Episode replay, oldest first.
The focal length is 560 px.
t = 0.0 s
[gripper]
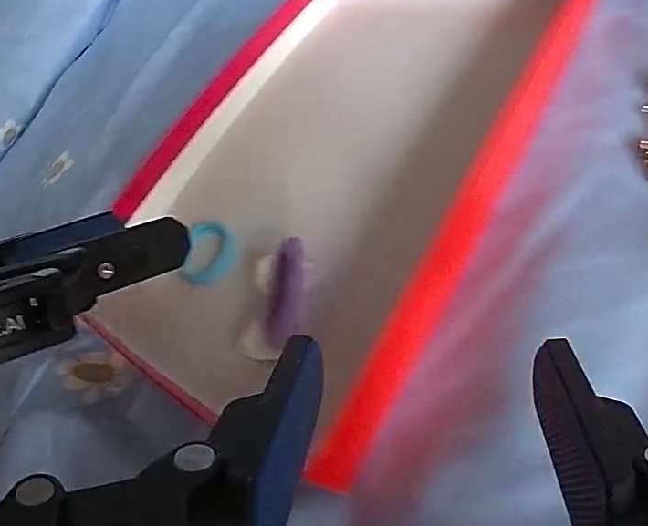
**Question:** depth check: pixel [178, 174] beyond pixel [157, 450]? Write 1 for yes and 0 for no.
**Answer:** 1

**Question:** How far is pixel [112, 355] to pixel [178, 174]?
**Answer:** around 11.8 cm

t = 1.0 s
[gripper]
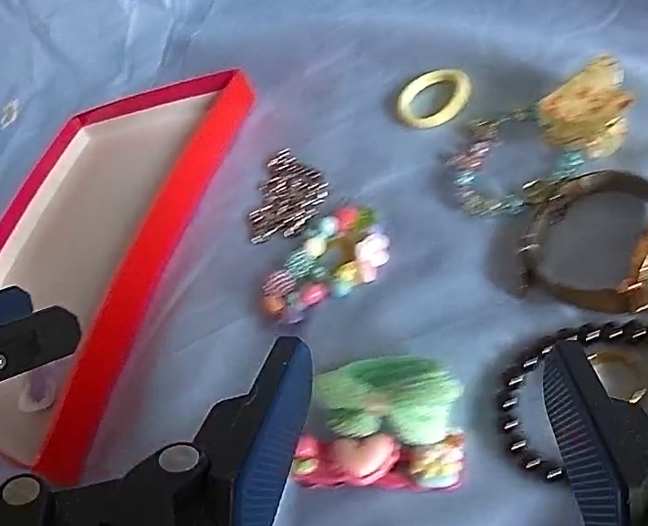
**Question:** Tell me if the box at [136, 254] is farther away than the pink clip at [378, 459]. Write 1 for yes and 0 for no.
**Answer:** 1

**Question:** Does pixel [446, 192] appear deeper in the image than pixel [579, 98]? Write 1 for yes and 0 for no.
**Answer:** 1

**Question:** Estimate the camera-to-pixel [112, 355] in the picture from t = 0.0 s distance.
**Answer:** around 29.4 cm

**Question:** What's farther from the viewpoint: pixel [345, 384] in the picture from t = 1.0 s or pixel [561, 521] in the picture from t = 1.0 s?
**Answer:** pixel [345, 384] in the picture from t = 1.0 s

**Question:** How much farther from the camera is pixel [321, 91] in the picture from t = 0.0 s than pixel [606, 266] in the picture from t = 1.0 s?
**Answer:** 15.0 cm

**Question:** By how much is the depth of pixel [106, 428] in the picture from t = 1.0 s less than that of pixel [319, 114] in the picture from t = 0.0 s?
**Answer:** 6.0 cm

